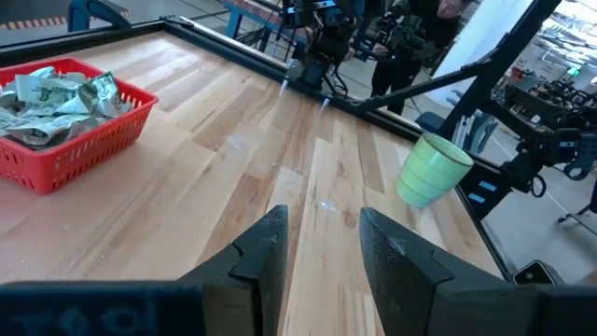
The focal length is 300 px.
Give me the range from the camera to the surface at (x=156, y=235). roughly 0.267 metres
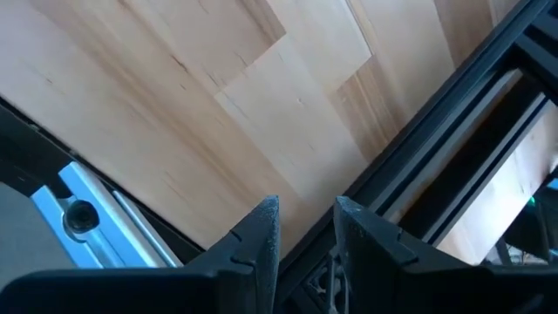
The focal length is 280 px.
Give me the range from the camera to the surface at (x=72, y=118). roughly 0.099 metres
